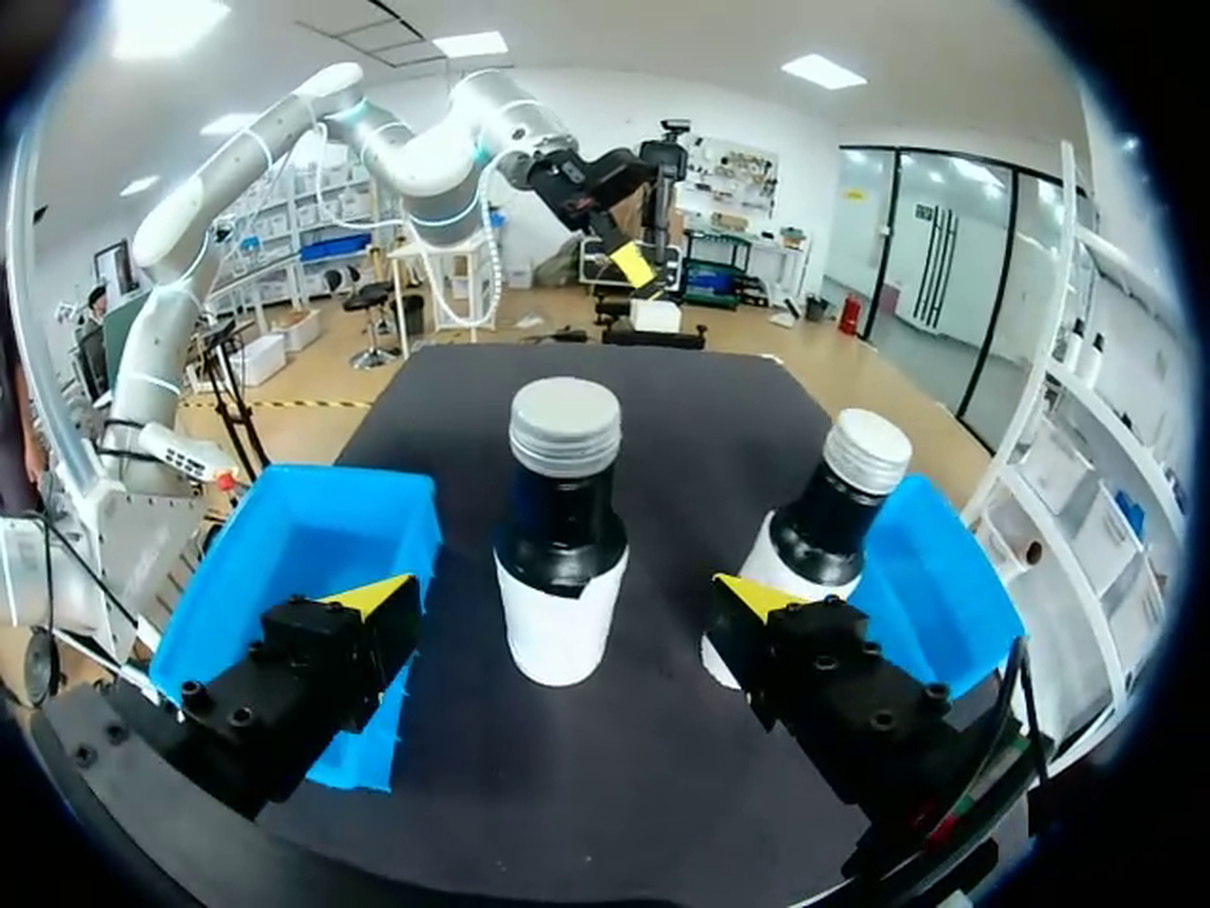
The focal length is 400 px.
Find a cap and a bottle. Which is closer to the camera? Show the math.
Cap: pixel (564, 430), depth ~ 13.0 cm
Bottle: pixel (560, 540), depth ~ 15.5 cm
Comparison: 13.0 < 15.5
Answer: cap
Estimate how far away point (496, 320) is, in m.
2.988
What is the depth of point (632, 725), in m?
0.208
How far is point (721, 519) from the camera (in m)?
0.368
